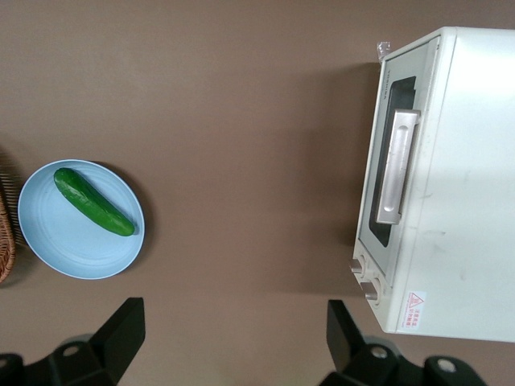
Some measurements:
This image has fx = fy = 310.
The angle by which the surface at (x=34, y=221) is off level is 24 degrees.
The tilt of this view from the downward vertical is 15 degrees.
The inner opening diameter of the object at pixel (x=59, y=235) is 21.4 centimetres.
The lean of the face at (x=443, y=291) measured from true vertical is 89 degrees.
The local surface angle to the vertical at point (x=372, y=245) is 3 degrees.
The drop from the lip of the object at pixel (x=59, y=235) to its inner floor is 1.7 centimetres.
